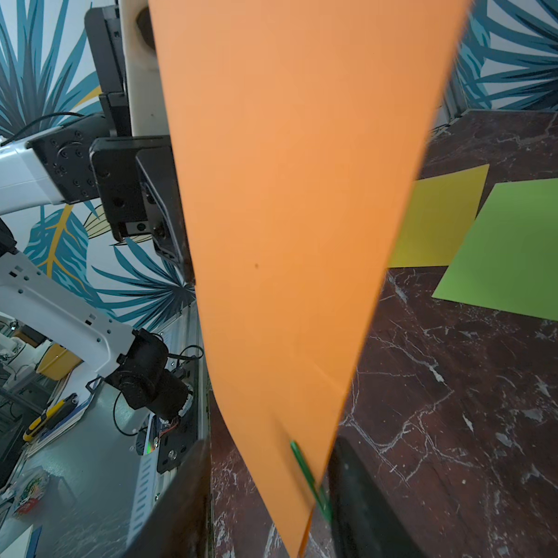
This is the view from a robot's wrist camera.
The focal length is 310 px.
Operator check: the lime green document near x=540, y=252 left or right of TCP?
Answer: right
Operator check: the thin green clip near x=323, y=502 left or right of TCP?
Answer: right
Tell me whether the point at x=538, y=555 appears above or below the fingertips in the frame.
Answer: below
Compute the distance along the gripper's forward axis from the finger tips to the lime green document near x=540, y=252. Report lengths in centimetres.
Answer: 27
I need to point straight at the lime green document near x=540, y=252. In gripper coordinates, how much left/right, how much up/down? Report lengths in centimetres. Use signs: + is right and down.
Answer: 31, 5
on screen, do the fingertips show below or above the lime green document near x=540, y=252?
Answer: below
